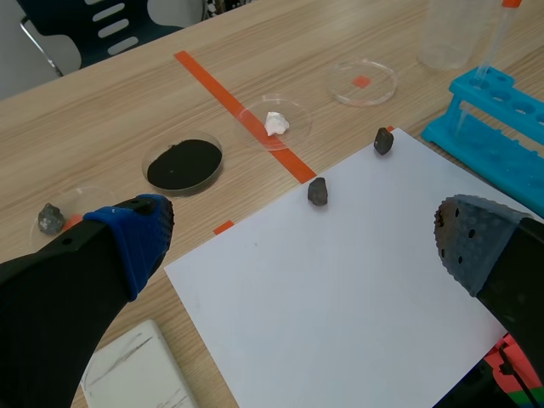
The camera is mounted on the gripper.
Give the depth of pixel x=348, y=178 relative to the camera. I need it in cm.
34.4 cm from the camera.
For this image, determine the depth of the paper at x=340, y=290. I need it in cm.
Depth: 27.6 cm.
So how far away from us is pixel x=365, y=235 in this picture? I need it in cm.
Roughly 30.4 cm.
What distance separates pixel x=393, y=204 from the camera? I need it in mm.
Estimated at 322 mm.
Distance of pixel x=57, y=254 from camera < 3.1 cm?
No.
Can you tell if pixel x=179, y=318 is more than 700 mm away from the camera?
No.
